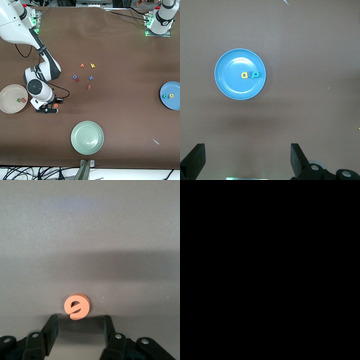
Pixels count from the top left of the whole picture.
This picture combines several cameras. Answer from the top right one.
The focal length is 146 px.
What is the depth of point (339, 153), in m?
0.654
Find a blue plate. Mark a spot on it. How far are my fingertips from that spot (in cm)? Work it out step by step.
Where the fingertips would meet: at (248, 146), depth ≈ 16.4 cm
Blue plate: at (230, 84), depth ≈ 58.2 cm
Forward = object depth − fingertip depth = 58.2 − 16.4 = 41.8 cm
Right of the fingertips ≈ -10.0 cm
Down from the fingertips ≈ -8.9 cm
Distance = √(forward² + right² + down²) = √(41.8² + (-10.0)² + (-8.9)²) = 43.9 cm
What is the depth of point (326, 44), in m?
0.572
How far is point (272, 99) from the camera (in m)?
0.604
